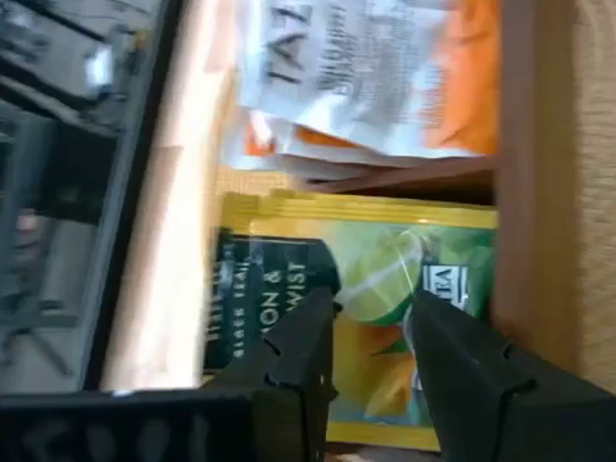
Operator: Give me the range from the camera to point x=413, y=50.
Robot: It's about 4.7 in away.
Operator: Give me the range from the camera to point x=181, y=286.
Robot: It's about 11.6 in away.
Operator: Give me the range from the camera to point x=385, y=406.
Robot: It's about 4.1 in away.
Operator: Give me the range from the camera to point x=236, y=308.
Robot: It's about 4.6 in away.
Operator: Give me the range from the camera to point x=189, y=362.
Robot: It's about 10.7 in away.
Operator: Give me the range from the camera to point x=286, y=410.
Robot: It's about 2.1 in away.
